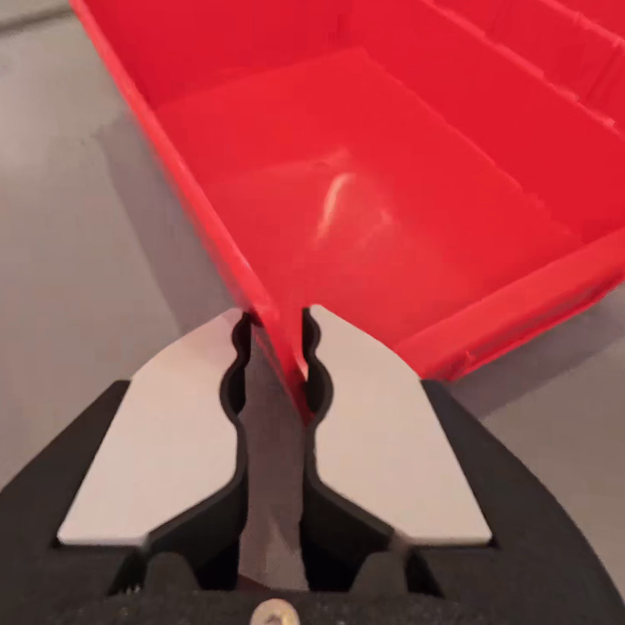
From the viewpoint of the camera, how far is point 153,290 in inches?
8.46

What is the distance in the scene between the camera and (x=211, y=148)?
0.894ft

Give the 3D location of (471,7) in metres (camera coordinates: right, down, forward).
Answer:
(0.085, -0.167, 0.252)

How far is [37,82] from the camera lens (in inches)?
12.26

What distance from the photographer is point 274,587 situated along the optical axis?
0.479ft

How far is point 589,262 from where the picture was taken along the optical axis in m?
0.158

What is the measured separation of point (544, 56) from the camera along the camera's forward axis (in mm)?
229

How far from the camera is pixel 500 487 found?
0.071m

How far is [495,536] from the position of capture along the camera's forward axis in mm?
63

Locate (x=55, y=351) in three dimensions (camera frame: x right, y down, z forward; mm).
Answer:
(-130, 21, 193)

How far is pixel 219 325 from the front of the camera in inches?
4.41

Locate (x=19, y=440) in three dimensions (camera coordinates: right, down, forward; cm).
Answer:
(-13.3, 5.9, 16.9)
